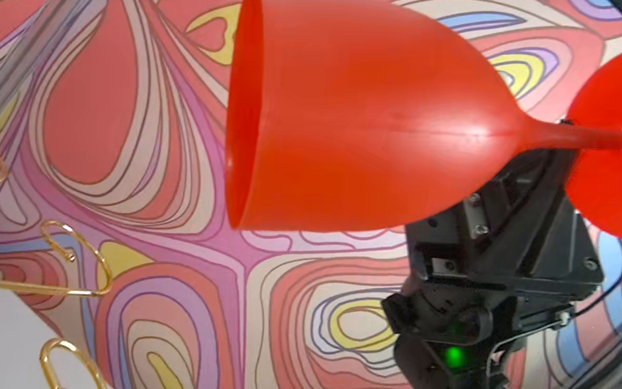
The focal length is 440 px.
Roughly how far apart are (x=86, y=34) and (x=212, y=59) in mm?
219

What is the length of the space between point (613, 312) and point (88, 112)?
2.991 ft

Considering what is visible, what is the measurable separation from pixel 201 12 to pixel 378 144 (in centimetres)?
64.3

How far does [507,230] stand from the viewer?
0.259m

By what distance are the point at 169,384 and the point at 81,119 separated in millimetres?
462

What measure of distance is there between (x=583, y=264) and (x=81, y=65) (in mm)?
708

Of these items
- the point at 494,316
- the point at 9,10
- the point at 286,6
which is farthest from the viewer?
the point at 9,10

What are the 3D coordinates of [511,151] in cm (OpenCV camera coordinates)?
(6.7, -1.5, 17.3)

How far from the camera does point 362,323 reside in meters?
0.781

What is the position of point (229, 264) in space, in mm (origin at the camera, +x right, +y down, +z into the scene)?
(-143, 111, 746)

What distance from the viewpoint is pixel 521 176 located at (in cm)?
27.0

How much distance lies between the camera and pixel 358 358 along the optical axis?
78.8 centimetres

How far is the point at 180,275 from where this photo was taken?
0.741 m

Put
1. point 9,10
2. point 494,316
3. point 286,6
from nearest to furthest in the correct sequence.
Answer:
point 286,6
point 494,316
point 9,10

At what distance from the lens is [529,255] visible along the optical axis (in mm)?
267

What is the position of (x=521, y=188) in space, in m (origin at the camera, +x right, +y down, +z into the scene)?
(0.112, -0.004, 0.275)

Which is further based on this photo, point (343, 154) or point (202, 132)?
point (202, 132)

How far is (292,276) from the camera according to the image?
75.8cm

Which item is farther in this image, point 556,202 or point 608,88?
point 556,202

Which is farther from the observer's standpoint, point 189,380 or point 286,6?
point 189,380

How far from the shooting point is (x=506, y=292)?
313 millimetres

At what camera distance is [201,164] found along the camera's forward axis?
720 mm

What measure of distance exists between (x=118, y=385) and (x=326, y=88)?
803 mm
